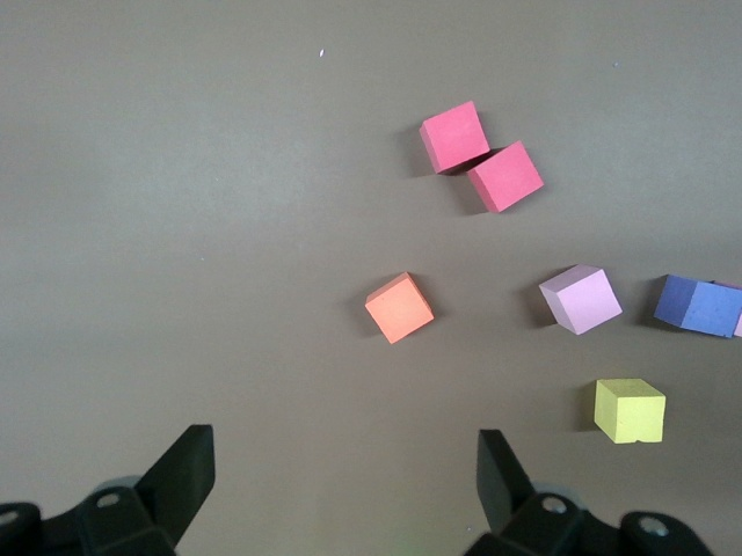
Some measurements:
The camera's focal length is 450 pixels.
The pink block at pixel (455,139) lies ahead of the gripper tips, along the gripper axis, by 36.4 centimetres.
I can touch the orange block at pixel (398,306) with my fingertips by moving 3.8 centimetres to the right, 0.1 centimetres up and 38.0 centimetres forward.
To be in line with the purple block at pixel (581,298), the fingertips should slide 25.5 centimetres to the right.
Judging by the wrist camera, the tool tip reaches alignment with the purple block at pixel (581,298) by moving up.
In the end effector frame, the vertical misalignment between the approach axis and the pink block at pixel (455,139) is 19.4 centimetres up.
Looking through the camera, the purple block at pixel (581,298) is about 53.2 centimetres away.
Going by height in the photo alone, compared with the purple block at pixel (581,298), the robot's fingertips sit lower.
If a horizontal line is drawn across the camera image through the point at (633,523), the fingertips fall above it.
